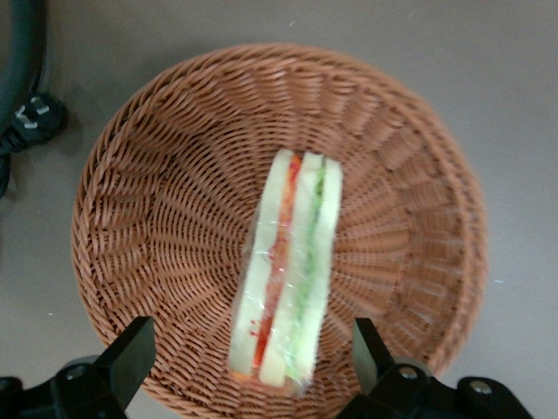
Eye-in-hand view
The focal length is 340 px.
depth of the basket
In centimetres, please. Number only.
=> 26.9
depth of the sandwich
In centimetres, please. Number only.
=> 19.8
check: width of the sandwich < 3 cm?
=> nope
How long do you think the sandwich is? In centimetres, please. Number only.
=> 14.8
How far does the basket seen at (x=156, y=175) sit from the sandwich seen at (x=289, y=280)? In centimetres, please. Number only.
=> 14.4
